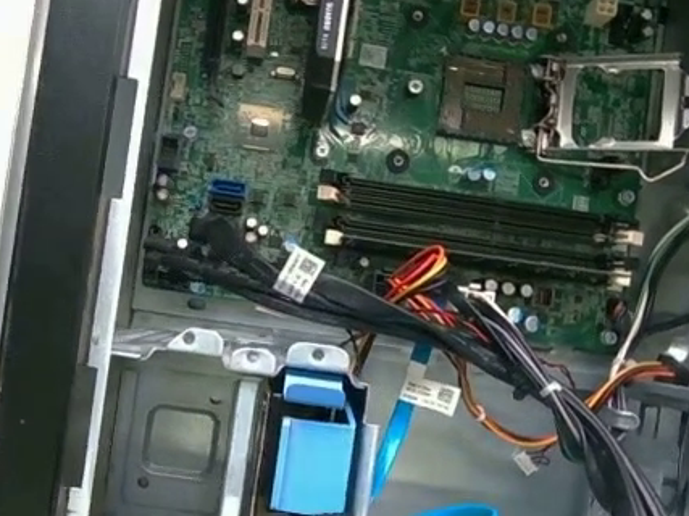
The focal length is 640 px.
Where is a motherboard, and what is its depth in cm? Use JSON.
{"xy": [360, 97], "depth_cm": 32.2}
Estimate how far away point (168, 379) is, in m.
0.332
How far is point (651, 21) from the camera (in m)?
0.324
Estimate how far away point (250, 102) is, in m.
0.320
